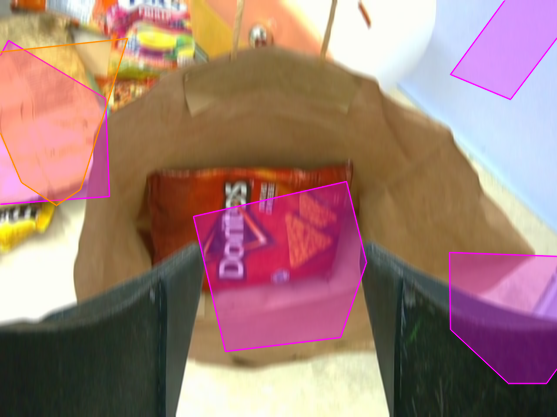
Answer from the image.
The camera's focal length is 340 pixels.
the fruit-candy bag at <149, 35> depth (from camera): 19.0 inches
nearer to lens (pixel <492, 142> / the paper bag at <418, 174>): The paper bag at <418, 174>
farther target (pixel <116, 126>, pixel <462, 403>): Pixel <116, 126>
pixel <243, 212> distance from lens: 15.4 inches
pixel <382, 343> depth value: 4.6 inches
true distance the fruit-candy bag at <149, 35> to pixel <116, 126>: 13.0 inches
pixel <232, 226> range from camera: 15.6 inches
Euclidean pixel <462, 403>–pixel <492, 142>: 23.6 inches
